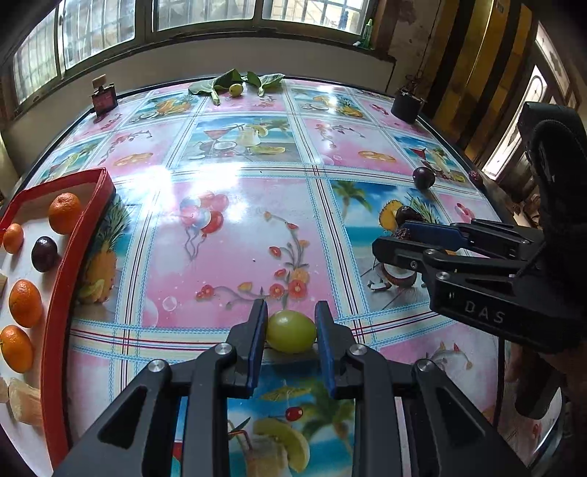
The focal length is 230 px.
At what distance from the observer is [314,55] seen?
2.808ft

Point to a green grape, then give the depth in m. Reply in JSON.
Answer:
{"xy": [291, 331], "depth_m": 0.106}

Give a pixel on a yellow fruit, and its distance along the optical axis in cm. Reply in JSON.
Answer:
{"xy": [234, 88], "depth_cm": 31.0}

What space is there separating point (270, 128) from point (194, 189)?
5.43 inches

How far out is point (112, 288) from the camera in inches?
4.69

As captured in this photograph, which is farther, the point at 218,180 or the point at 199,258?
the point at 218,180

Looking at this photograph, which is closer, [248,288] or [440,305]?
[440,305]

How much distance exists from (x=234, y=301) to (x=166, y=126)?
0.27 m

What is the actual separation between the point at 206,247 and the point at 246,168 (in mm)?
93

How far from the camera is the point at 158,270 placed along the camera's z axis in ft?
0.44

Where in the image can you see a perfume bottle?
[103,95]

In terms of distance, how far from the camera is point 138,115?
27.5 centimetres

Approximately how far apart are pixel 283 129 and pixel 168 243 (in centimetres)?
20.0

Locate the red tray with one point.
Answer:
(59, 293)

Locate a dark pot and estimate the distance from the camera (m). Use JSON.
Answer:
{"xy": [407, 106], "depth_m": 0.349}

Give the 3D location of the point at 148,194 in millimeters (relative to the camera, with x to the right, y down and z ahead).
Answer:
(-129, -48, 170)

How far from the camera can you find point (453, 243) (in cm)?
14.0

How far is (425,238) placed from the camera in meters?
0.16

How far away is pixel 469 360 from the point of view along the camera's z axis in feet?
0.39

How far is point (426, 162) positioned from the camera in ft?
0.91

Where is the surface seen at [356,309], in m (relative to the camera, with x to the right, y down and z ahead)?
(0.042, 0.040, 0.138)

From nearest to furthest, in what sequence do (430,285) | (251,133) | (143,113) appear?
(430,285)
(251,133)
(143,113)
